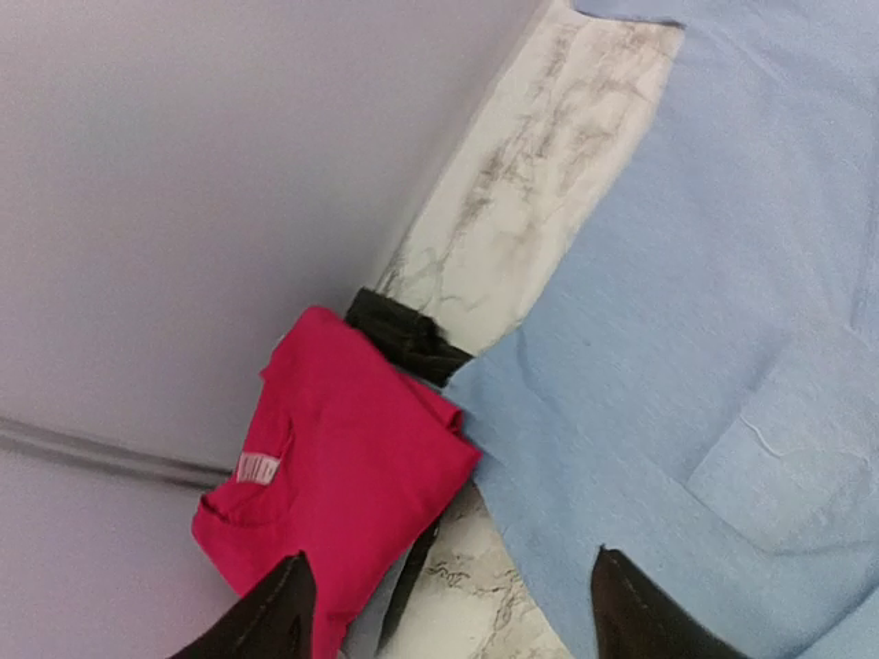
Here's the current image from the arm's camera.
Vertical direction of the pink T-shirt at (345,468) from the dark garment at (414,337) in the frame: down
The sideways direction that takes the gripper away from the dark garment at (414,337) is right.
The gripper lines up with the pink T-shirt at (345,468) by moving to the left.
